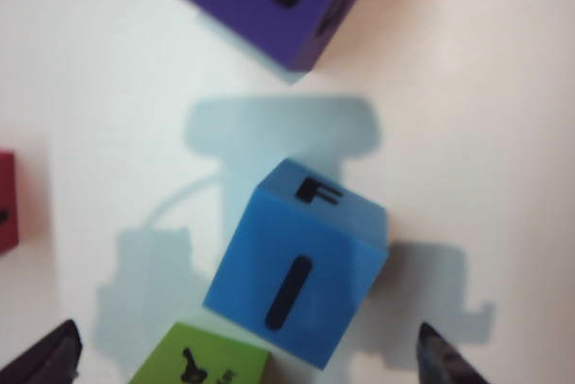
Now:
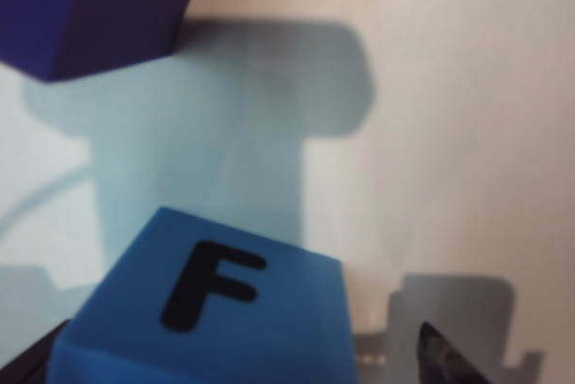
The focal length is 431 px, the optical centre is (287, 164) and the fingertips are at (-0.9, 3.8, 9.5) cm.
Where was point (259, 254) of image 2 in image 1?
[339, 191]
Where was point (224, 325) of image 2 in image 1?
[324, 207]
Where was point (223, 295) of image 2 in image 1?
[322, 198]
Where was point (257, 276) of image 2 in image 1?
[338, 198]
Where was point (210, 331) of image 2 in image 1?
[318, 207]
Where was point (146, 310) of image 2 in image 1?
[289, 190]
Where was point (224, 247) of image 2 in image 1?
[320, 183]
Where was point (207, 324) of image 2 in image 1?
[316, 205]
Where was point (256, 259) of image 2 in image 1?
[337, 192]
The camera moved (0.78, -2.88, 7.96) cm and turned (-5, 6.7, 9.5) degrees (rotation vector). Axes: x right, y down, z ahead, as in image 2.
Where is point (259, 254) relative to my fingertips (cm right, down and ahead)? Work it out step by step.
In image 1: (339, 191)
Lens distortion: small
Without the rotation = (339, 191) rotated by (5, -6.7, -9.5) degrees = (289, 149)
Parallax in y = 149 - 254 = -105 px
Pixels from centre = 149 - 164 = -15 px
Depth = (focal length × move down - pixels from centre × move ahead) / parallax = (431 × (-2.88) - (-15) × 7.96) / (-105) = (-1241.28 - (-119.4)) / (-105) = -1121.88 / (-105) = 10.7 cm
Right of the camera = (x - centre x) × depth / focal length = (259 - 287) × 10.7 / 431 = -0.7 cm
Down from the camera = (y - centre y) × depth / focal length = (254 - 164) × 10.7 / 431 = 2.2 cm
From the fingertips = (right, down, depth) - fingertips = (-0.7, 2.2, 10.7) - (-0.9, 3.8, 9.5) = (0.2, -1.6, 1.2) cm
Between the fingers? no
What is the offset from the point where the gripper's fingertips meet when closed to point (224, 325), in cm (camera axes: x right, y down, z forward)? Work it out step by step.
In image 1: (324, 207)
Lens distortion: small
Without the rotation = (324, 207) rotated by (5, -6.7, -9.5) degrees = (277, 167)
Parallax in y = 167 - 325 = -158 px
Pixels from centre = 167 - 164 = 3 px
Depth = (focal length × move down - pixels from centre × move ahead) / parallax = (431 × (-2.88) - 3 × 7.96) / (-158) = (-1241.28 - 23.88) / (-158) = -1265.16 / (-158) = 8.0 cm
Right of the camera = (x - centre x) × depth / focal length = (224 - 287) × 8.0 / 431 = -1.2 cm
Down from the camera = (y - centre y) × depth / focal length = (325 - 164) × 8.0 / 431 = 3.0 cm
From the fingertips = (right, down, depth) - fingertips = (-1.2, 3.0, 8.0) - (-0.9, 3.8, 9.5) = (-0.3, -0.8, -1.5) cm
Between the fingers? maybe
